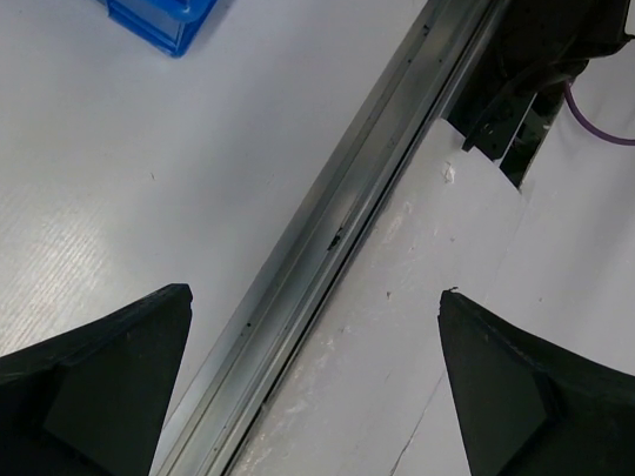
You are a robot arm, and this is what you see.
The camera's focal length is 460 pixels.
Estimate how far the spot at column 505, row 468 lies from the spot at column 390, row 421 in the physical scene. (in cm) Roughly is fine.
37 centimetres
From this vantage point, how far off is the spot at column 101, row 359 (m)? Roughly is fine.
0.09 metres
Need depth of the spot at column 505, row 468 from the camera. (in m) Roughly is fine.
0.09 metres
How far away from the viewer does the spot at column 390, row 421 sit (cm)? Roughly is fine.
43 centimetres
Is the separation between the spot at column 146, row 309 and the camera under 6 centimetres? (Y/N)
N
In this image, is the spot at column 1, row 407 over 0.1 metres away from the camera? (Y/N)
N
